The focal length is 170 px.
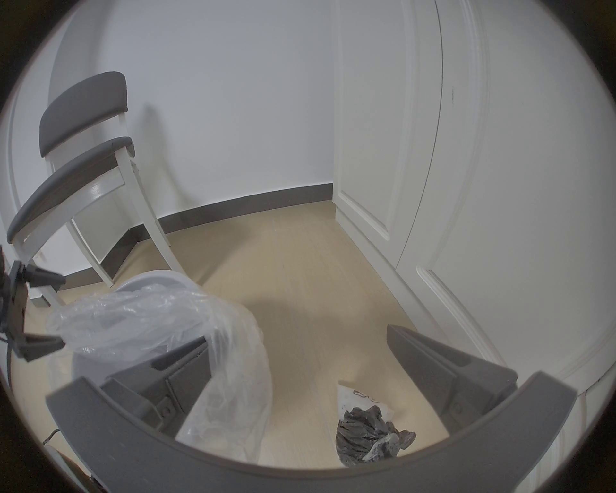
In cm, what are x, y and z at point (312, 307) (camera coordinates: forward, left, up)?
(39.5, -1.2, -14.9)

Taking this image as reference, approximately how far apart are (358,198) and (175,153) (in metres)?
0.756

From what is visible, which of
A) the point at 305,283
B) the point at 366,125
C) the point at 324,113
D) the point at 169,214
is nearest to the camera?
the point at 366,125

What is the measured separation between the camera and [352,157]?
1.385 ft

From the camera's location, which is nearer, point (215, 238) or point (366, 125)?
point (366, 125)

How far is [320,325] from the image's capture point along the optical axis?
1.175 ft

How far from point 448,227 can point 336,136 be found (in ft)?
1.422

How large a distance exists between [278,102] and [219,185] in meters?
0.438

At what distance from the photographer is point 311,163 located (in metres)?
0.731

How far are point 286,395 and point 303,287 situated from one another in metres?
0.263

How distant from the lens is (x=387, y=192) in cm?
32.9

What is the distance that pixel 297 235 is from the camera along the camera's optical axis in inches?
24.90

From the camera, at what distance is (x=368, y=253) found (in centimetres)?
49.6

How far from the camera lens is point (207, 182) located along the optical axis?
64.8 centimetres

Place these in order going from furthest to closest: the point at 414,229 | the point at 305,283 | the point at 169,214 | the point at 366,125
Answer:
the point at 169,214
the point at 305,283
the point at 366,125
the point at 414,229

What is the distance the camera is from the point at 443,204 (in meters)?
0.204

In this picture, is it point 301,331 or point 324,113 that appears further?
point 324,113

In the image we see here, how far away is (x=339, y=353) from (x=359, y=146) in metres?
0.489

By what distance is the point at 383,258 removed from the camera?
1.359ft

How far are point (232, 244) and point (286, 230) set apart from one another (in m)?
0.220

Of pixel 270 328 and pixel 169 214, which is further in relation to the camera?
pixel 169 214

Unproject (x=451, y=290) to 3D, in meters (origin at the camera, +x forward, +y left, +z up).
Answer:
(0.212, -0.235, -0.070)

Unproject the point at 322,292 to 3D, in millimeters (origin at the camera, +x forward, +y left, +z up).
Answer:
(429, -39, -119)
